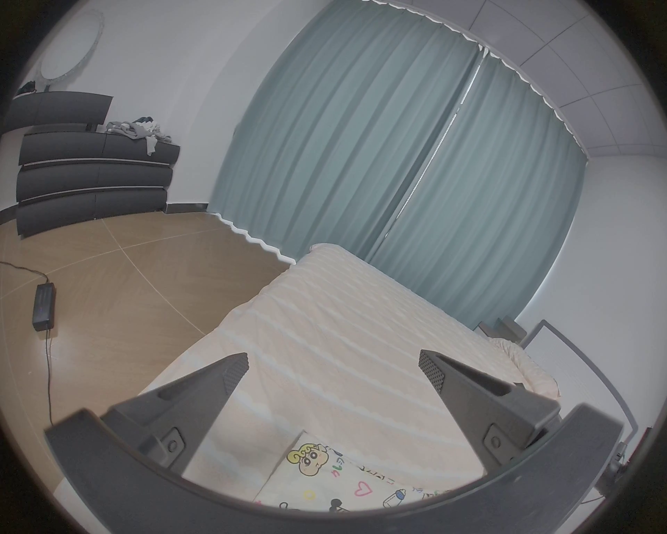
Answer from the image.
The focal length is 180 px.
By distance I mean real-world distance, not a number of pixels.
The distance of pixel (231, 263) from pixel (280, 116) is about 1.29 m.
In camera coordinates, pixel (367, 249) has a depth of 1.44 m.
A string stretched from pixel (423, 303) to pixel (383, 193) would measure 0.85 m.
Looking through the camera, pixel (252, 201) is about 1.52 m away.
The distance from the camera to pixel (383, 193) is 1.29 m.
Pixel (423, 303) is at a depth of 1.02 m.
